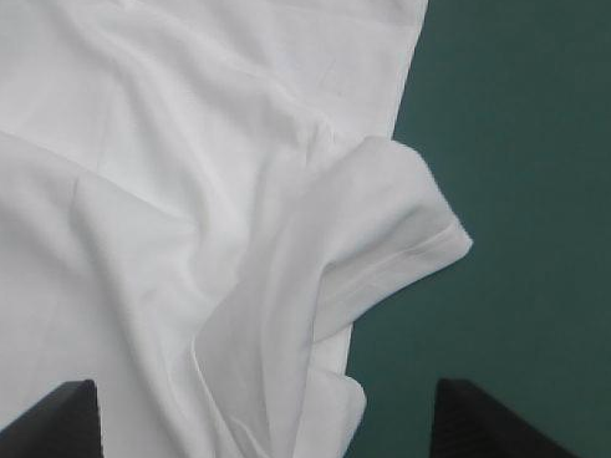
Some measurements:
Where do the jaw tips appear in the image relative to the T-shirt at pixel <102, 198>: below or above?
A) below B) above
A
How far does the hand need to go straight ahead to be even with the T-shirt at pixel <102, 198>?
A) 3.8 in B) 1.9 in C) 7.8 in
C
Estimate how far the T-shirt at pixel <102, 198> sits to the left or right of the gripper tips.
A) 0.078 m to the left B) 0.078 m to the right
A
